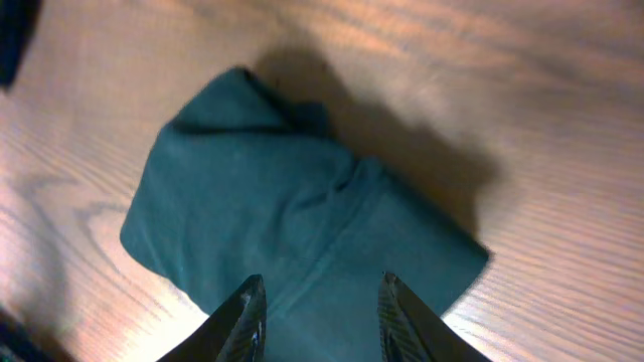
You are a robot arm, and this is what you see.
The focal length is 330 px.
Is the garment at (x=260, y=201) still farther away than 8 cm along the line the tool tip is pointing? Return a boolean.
True
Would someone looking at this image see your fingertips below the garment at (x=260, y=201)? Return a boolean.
True.
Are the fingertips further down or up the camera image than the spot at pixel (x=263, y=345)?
Up.
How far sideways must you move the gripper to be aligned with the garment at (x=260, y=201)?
3.7 cm left.
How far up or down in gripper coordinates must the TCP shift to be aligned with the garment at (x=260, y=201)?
2.5 cm down.
